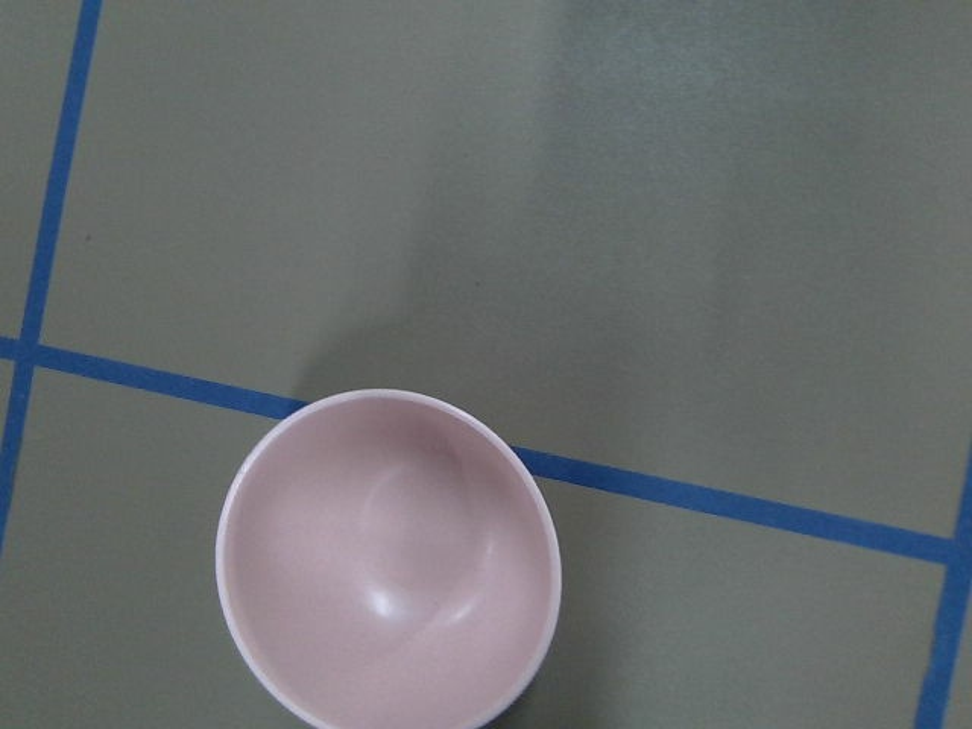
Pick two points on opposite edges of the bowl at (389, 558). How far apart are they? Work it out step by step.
Real span ≈ 12.1 cm
Edge pixels: (216, 559), (559, 559)
Apparent span = 559 - 216 = 343 px
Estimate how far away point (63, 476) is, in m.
0.32
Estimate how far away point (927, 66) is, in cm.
26.8
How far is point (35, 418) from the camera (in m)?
0.32
